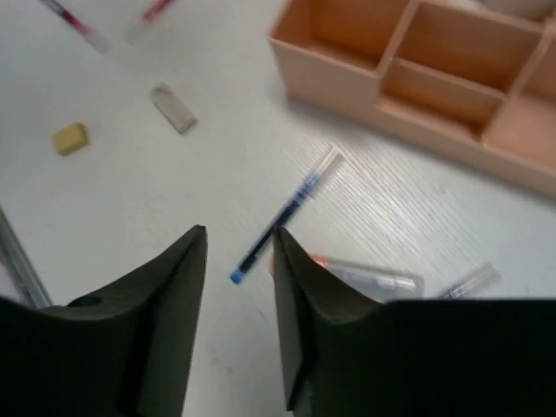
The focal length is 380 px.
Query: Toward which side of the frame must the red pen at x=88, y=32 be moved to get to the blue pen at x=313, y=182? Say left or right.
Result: right
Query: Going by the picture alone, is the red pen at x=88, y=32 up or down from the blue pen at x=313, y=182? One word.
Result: up
